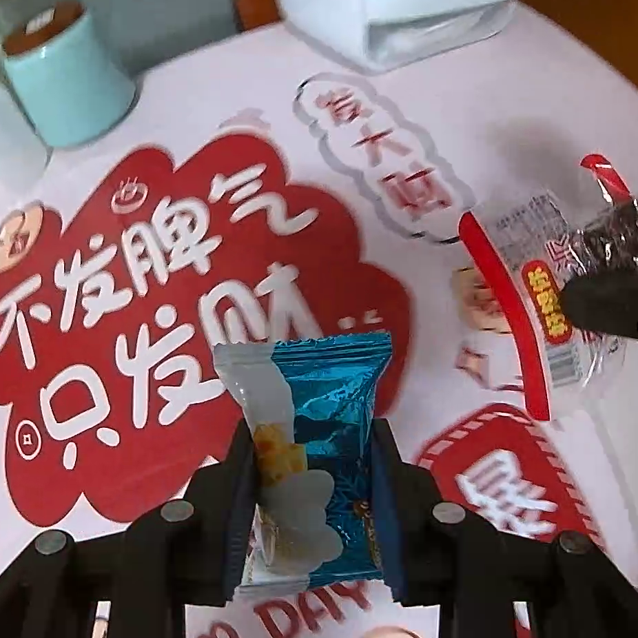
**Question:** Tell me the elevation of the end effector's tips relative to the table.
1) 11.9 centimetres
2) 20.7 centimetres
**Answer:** 1

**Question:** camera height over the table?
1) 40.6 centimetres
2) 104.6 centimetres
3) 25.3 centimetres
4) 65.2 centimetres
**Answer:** 3

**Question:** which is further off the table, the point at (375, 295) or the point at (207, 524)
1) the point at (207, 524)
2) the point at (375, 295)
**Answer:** 1

